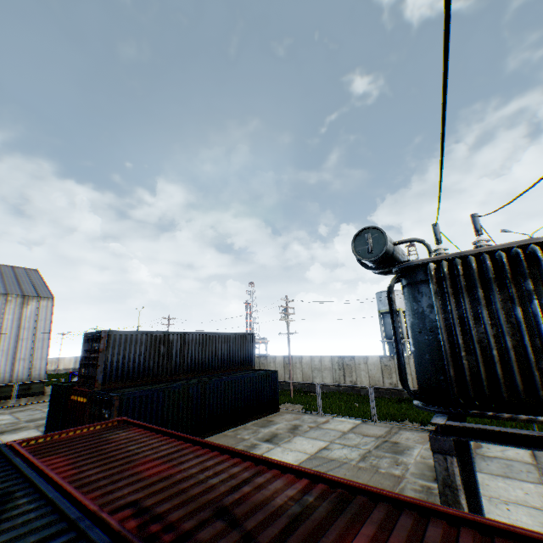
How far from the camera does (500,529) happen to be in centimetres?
290

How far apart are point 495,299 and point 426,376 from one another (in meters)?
1.90

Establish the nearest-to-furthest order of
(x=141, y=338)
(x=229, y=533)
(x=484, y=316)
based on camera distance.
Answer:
(x=229, y=533) < (x=484, y=316) < (x=141, y=338)

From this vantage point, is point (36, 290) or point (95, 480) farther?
point (36, 290)

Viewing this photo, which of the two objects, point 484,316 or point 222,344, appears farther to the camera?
point 222,344

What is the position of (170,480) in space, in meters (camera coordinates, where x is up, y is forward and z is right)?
(-3.36, 4.36, -1.61)

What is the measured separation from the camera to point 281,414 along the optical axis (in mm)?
19828

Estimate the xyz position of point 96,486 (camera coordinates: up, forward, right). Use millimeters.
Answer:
(-3370, 4254, -2745)

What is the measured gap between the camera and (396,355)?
237 inches

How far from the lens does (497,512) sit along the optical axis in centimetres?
791

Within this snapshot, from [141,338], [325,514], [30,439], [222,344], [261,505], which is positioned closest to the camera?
[325,514]

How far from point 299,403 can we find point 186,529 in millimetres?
22346

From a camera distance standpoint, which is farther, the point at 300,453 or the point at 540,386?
the point at 300,453

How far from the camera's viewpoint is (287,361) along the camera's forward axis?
1232 inches

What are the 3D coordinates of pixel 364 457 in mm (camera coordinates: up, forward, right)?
(-8210, 11969, 4096)

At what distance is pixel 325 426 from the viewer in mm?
16641

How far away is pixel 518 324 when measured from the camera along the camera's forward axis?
4.09 meters

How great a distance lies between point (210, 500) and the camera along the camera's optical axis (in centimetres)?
379

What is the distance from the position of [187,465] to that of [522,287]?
6.58 metres

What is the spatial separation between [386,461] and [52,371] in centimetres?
8252

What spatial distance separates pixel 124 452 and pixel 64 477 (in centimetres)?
115

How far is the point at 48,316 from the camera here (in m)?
32.4

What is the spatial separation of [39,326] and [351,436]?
116 feet
